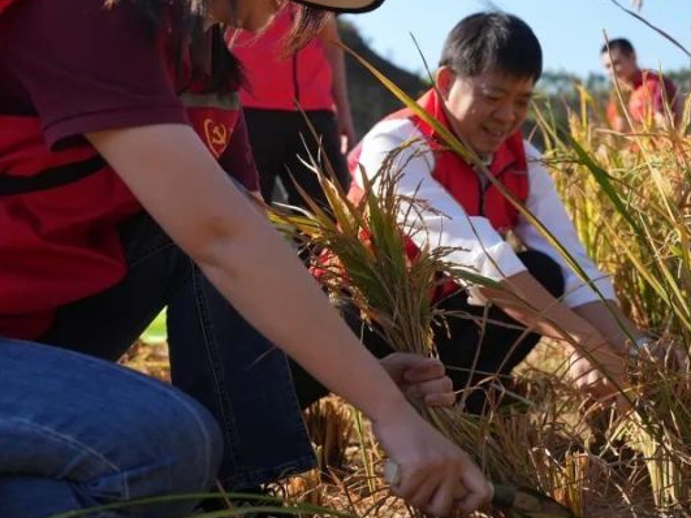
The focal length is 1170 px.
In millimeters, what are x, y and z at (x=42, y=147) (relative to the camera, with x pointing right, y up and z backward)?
(-336, 124, -1315)

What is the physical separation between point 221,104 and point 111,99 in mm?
375

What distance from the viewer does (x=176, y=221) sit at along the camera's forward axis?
119cm

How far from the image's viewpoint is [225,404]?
1.64 metres

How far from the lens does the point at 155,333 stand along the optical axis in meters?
3.54

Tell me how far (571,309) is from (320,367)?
85 cm

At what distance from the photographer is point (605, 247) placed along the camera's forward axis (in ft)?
9.03

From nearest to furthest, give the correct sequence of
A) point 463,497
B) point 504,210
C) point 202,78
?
point 463,497 < point 202,78 < point 504,210

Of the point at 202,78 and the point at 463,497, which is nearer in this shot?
the point at 463,497

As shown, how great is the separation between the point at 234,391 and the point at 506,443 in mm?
414

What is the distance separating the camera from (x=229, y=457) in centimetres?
162

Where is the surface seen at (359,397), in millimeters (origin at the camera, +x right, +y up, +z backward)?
(15, -140, -1186)

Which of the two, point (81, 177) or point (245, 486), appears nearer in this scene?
point (81, 177)

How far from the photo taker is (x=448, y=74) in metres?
2.30

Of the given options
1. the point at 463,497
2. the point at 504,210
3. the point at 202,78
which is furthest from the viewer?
the point at 504,210

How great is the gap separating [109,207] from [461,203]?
3.08 ft

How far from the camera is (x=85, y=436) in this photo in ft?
4.16

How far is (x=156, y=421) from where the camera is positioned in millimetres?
1290

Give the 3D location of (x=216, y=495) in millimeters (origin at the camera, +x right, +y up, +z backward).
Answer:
(-122, -225, -1135)

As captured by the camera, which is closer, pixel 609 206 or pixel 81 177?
pixel 81 177

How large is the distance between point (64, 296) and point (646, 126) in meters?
0.87

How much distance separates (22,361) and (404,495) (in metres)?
0.45

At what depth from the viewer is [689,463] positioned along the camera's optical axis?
1283mm
